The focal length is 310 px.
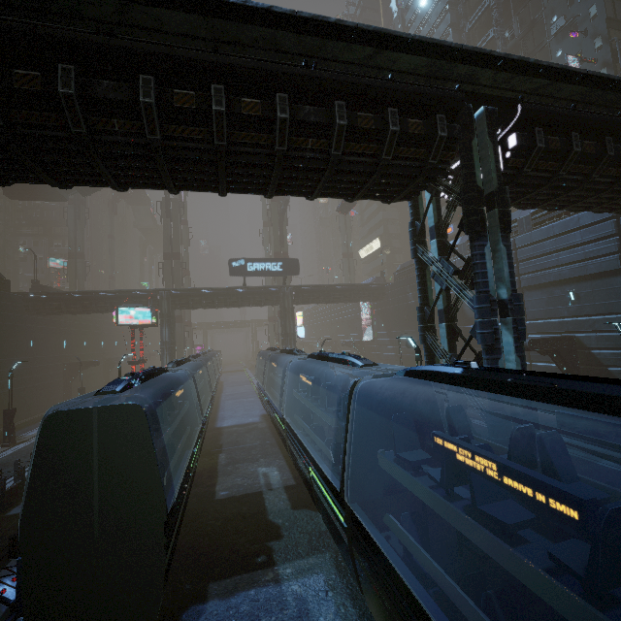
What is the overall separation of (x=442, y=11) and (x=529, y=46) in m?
15.5

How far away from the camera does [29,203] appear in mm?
66062

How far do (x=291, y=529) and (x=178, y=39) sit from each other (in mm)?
14674

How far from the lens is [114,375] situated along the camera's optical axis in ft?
177

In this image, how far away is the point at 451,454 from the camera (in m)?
3.85

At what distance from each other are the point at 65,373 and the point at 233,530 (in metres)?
36.5

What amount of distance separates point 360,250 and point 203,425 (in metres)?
62.2

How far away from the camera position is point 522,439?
15.8 ft

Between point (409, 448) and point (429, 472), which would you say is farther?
point (409, 448)

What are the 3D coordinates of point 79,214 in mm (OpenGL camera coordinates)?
(-37475, 15477, -50281)

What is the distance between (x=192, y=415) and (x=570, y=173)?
56.1 feet

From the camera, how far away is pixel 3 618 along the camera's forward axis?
683cm

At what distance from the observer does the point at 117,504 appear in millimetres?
6824

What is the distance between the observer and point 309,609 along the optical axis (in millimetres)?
8023

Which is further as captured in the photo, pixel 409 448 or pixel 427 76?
pixel 427 76

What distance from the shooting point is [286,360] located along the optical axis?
23391mm

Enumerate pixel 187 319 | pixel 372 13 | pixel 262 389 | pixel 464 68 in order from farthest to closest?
pixel 372 13 > pixel 187 319 > pixel 262 389 > pixel 464 68

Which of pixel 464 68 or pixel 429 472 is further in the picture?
pixel 464 68

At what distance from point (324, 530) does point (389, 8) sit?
90582 mm

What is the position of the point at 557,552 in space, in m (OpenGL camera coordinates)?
(2.41, -2.36, -3.03)

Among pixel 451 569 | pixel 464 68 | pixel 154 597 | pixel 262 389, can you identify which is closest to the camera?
pixel 451 569

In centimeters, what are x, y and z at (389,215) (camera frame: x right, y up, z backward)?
(1638, 1960, -6431)

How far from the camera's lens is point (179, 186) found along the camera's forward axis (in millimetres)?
8375
